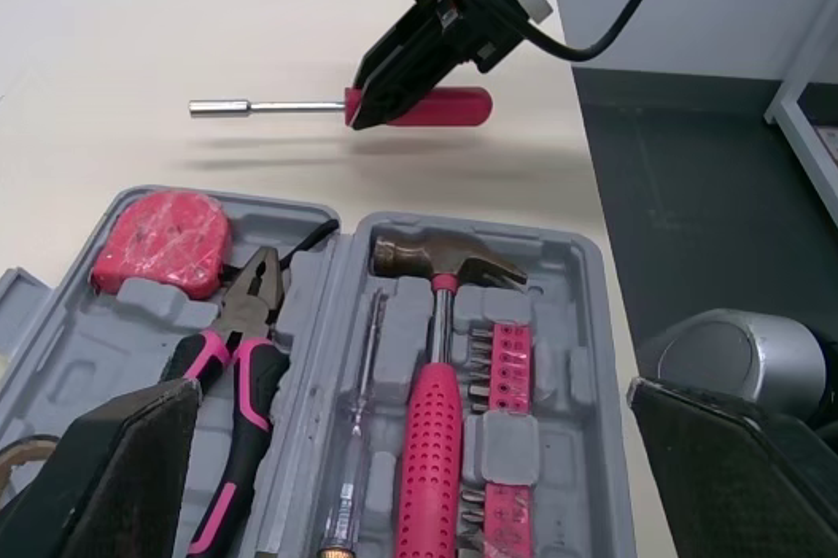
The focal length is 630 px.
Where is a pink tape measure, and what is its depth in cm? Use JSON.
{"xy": [159, 244], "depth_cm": 29.6}
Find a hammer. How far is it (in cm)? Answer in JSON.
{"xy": [428, 482], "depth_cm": 22.5}
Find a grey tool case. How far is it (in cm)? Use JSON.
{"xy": [582, 434], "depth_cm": 25.5}
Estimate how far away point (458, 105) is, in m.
0.374
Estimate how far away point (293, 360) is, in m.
0.262
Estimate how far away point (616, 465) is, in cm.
22.9
